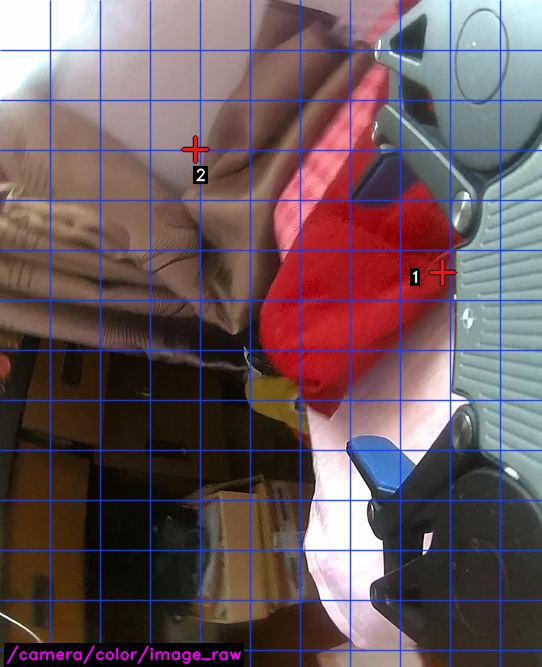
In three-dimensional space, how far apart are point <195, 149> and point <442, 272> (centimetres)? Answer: 50.1 centimetres
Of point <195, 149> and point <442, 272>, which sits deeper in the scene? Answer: point <195, 149>
